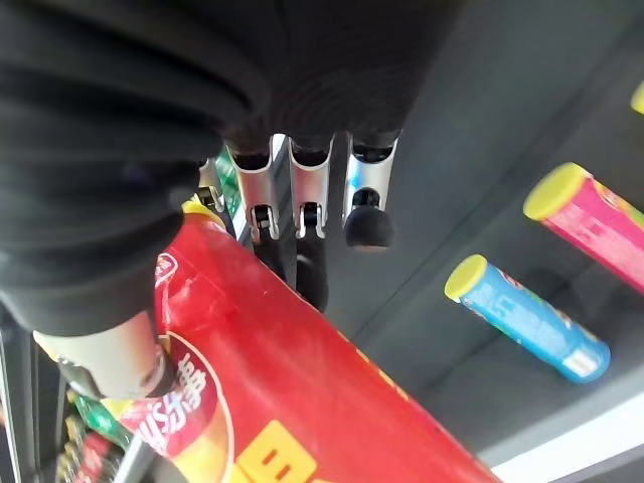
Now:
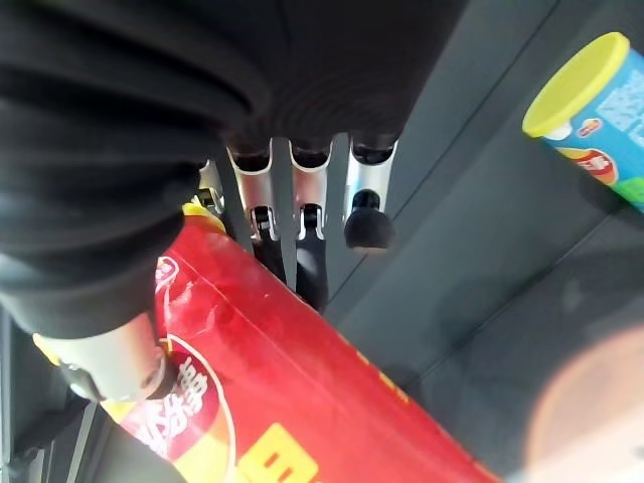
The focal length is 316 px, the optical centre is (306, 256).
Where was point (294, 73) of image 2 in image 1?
on the gripper
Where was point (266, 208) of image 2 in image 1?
on the gripper
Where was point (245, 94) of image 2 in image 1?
on the gripper
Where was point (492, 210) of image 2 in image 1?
hidden
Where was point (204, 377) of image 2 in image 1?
moved
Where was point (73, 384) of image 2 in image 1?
on the gripper
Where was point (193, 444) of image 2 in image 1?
moved
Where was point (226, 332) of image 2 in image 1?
moved
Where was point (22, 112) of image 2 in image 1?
on the gripper
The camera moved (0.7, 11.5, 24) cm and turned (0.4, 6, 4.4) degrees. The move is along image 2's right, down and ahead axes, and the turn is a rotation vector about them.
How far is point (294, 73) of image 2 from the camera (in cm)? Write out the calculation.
Match in image 1: it moves with the camera, so can't triangulate
Depth by eye ≈ 6.4 cm
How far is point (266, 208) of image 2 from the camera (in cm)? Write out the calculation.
Match in image 1: it moves with the camera, so can't triangulate
Depth by eye ≈ 12.9 cm
